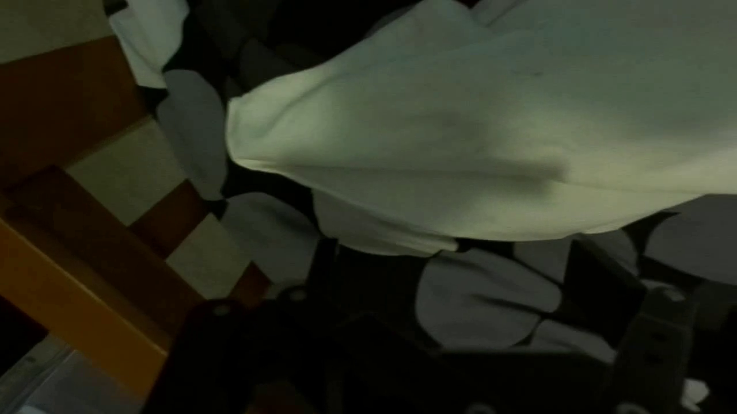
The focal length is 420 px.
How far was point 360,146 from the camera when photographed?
0.880 ft

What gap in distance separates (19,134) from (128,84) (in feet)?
0.366

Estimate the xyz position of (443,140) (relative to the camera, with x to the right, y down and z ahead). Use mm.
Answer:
(43, -41, 250)

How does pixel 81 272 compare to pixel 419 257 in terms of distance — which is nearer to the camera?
pixel 81 272

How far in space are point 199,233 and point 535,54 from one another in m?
0.310

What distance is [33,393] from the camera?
1059 millimetres

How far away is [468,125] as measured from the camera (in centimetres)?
23.9

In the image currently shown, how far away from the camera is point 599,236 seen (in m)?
0.323

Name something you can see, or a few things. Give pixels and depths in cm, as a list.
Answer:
- pillowcase (461,126): 24.1 cm

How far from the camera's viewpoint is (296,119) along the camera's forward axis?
0.896 ft

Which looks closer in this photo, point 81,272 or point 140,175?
point 81,272

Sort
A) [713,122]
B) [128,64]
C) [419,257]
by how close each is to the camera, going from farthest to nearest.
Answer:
[128,64] > [419,257] > [713,122]

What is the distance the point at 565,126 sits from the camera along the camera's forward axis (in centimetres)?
22.3

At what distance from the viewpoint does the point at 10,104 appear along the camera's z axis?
0.936ft

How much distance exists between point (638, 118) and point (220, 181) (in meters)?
0.296

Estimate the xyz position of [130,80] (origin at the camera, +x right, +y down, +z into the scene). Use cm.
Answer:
(-21.4, -11.4, 37.7)

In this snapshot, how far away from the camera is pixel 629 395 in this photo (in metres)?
0.072

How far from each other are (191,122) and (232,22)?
88 mm
